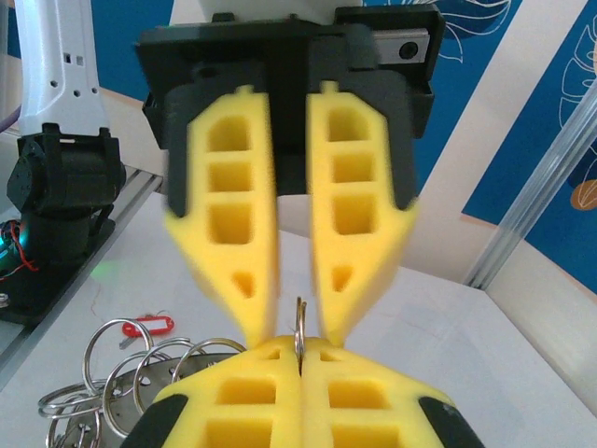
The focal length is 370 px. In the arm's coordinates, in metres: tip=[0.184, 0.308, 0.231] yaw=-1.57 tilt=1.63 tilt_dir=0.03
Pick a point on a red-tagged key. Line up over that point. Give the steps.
Red-tagged key: at (159, 324)
Spot straight below the gripper: (301, 355)
Offset right in the image ~ -0.071 m
Offset up in the image ~ 0.224 m
Image right, in the arm's axes = (cos(yaw), sin(yaw)) = (cos(-1.57), sin(-1.57)) = (0.001, -1.000)
Image up, in the arm's axes = (-sin(yaw), cos(yaw)) = (1.000, 0.001)
Move = offset right * image right + offset up * image up = -0.071 * (0.001, -1.000) + 0.224 * (1.000, 0.001) = (0.224, 0.071) m
Target = tip + move = (0.184, 0.308) + (0.224, 0.071) = (0.408, 0.379) m
Length of the move = sqrt(0.224**2 + 0.071**2) = 0.235 m
Lined up already (within 0.02 m)? 0.235 >= 0.02, so no
